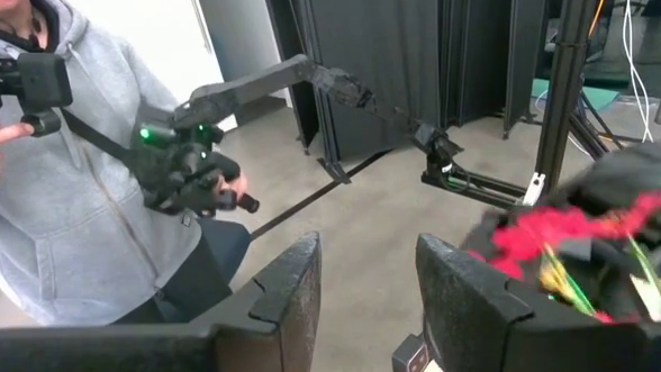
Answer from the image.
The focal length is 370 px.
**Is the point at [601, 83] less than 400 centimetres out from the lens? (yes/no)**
Yes.

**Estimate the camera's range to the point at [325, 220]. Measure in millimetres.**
2221 millimetres from the camera.

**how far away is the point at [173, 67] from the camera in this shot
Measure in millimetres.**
3114 millimetres or so.

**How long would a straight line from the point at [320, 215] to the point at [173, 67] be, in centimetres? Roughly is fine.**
Close to 194 centimetres.

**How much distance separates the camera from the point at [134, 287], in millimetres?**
I'd estimate 700 millimetres.

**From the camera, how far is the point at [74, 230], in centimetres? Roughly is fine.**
The camera is 58 centimetres from the point at [74, 230].

